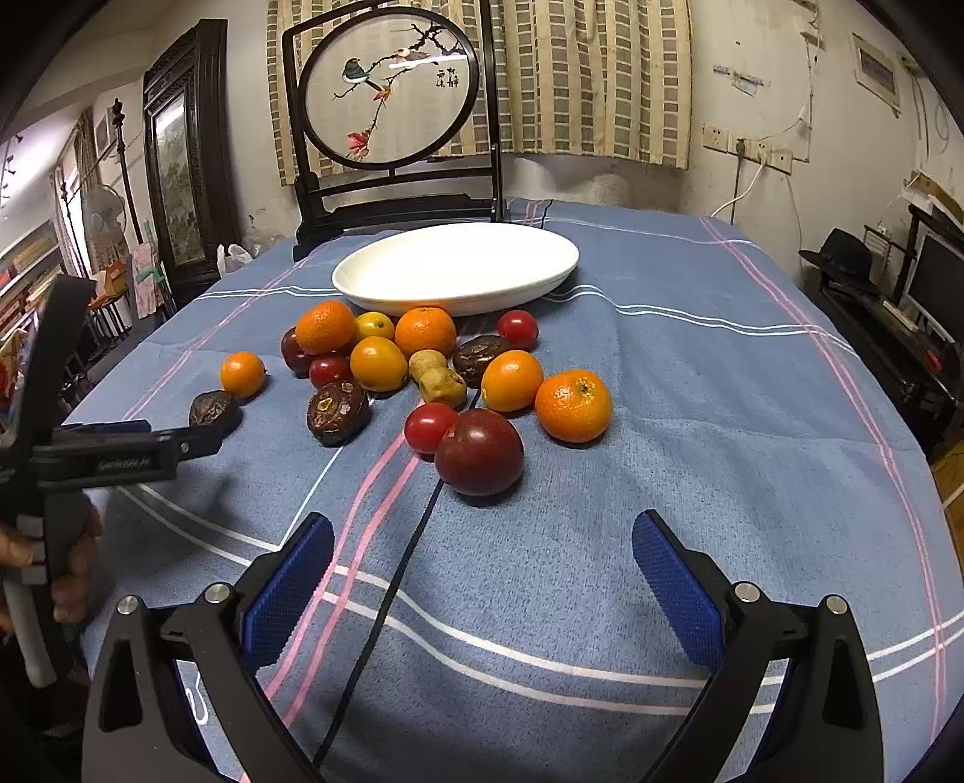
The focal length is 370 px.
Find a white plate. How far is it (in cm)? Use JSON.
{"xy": [456, 267], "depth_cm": 40.6}
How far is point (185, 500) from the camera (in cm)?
18.1
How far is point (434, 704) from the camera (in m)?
0.105
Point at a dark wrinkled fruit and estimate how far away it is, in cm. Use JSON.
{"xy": [339, 411], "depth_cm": 20.9}
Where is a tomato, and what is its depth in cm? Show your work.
Position in the image: (429, 420)
Endpoints: (412, 448), (441, 403)
Size in the image = √((441 − 412)² + (448 − 403)²) = 54 px
Real size ≈ 2.9 cm
Depth = focal length × real size / size in the image = 370 × 2.9 / 54 = 19.9 cm
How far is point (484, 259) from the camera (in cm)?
42.0
